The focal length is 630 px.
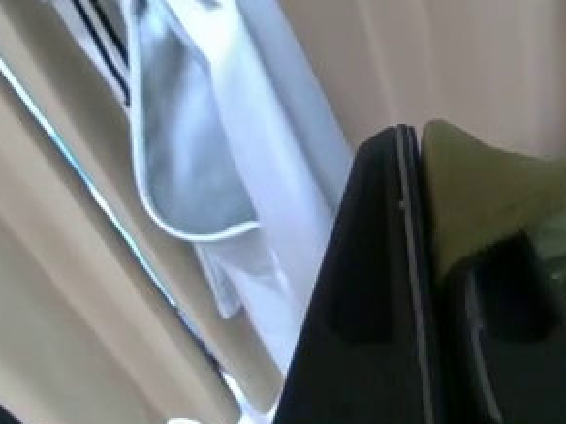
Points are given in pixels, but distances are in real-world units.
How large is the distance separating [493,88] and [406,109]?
123mm

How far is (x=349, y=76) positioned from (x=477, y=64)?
16.9 cm

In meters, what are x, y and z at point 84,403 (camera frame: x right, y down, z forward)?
(-0.271, 0.266, 0.929)

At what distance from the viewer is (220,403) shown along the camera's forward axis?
1.010m

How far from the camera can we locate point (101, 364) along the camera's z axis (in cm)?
90.2

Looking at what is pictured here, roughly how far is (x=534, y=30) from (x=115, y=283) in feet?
1.977

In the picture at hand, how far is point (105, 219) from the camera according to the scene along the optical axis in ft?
2.419

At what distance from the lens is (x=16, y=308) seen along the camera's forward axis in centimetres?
80.0

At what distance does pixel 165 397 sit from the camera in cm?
96.7

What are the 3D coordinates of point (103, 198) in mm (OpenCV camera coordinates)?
(-192, -17, 717)

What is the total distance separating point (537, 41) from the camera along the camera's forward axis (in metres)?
0.741

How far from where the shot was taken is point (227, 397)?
100.5cm

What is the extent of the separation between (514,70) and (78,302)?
0.621 meters

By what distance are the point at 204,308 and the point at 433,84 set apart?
16.66 inches

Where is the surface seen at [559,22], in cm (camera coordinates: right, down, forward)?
(34.5, -23.8, 73.0)

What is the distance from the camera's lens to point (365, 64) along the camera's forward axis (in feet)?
2.309

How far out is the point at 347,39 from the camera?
0.680m
